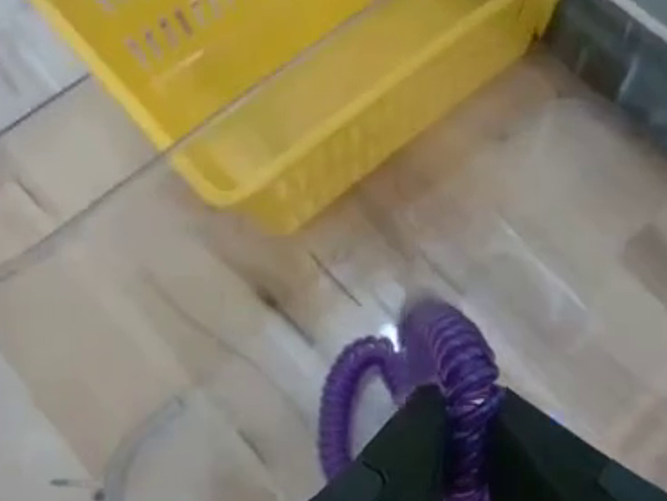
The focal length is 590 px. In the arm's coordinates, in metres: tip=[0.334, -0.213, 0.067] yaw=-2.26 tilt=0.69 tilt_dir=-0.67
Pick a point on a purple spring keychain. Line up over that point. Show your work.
Purple spring keychain: at (372, 402)
Where the gripper would land: (443, 448)
Error right in the picture ≈ -0.023 m
Error up in the picture ≈ 0.014 m
Picture right, in the arm's axes = (cos(yaw), sin(yaw)) = (cos(-2.26), sin(-2.26)) = (-0.636, -0.772)
Picture up, in the arm's axes = (-sin(yaw), cos(yaw)) = (0.772, -0.636)
Move = error right × picture right + error up × picture up = -0.023 × (-0.636, -0.772) + 0.014 × (0.772, -0.636) = (0.025, 0.009) m
Target = tip + move = (0.334, -0.213) + (0.025, 0.009) = (0.359, -0.204) m
Distance to move = √(0.025² + 0.009²) = 0.027 m
Lined up already (within 0.02 m)? 0.027 ≥ 0.02, so no
